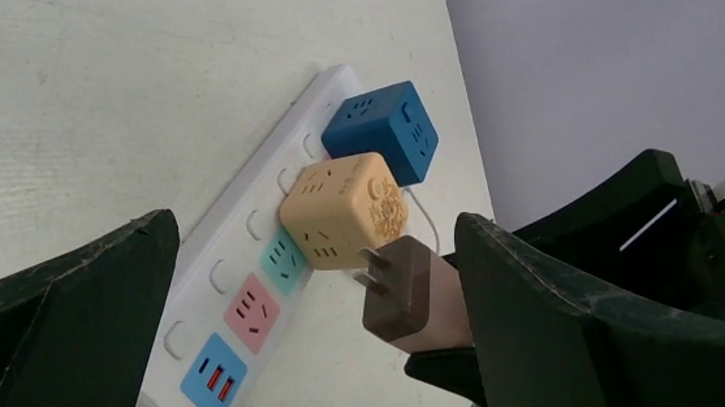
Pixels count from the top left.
In the camera's image, would moving the power strip straight to the left head it toward the blue cube at pixel (384,121)?
Answer: No.
With respect to the power strip, does a rightward slide of the gripper in the camera image move it toward it or away from it?
Answer: Away from it.
Would the power strip need a longer hook than the plug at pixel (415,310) to pull it in to the camera?
Answer: Yes.
Ranked by vertical place in the image, with rank 1 nearest the top edge, which of the smooth beige cube at pixel (344,207) or the plug has the higher-numbered rank?
Answer: The plug.
